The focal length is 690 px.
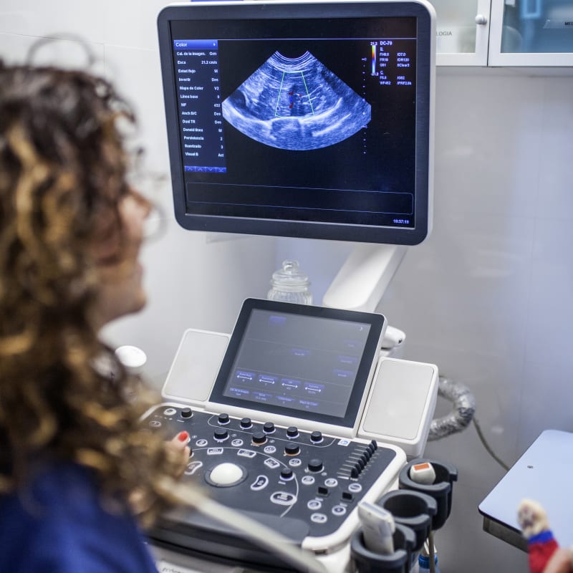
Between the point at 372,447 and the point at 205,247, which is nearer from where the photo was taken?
the point at 372,447

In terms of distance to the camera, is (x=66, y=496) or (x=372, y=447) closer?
(x=66, y=496)

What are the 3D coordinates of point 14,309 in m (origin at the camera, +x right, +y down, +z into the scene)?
(-0.23, 0.02, 0.58)

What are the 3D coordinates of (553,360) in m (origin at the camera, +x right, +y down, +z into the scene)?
(0.64, 0.18, 1.68)

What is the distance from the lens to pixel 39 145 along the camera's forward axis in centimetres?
59

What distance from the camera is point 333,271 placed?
1872mm

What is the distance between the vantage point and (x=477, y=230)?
1.70 metres

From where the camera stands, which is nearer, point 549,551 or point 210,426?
point 549,551

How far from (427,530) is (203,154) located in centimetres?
80

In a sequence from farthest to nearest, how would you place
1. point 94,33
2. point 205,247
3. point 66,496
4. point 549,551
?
point 205,247
point 94,33
point 549,551
point 66,496

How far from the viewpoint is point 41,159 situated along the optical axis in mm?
583

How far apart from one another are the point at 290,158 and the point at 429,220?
28 centimetres

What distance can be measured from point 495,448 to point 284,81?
1.09 meters

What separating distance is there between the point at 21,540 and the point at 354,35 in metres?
0.92

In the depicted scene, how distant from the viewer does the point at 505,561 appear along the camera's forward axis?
180 centimetres

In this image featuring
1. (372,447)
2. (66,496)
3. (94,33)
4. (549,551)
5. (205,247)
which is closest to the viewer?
(66,496)

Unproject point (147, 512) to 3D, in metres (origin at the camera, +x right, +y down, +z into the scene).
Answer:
(-0.15, 0.25, 0.77)

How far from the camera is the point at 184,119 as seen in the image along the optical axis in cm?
133

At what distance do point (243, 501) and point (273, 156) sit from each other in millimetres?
625

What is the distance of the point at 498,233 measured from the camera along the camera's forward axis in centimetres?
168

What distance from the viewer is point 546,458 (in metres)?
1.38

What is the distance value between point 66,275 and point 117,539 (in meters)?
0.24

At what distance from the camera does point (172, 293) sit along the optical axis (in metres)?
1.60
